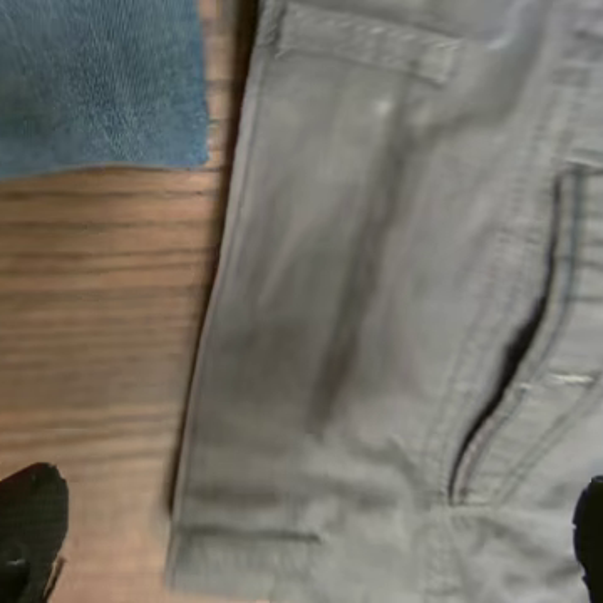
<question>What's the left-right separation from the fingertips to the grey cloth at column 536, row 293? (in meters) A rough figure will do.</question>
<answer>Roughly 0.08 meters right.</answer>
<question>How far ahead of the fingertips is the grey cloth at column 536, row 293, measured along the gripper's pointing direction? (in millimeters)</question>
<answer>106 millimeters from the fingertips.</answer>
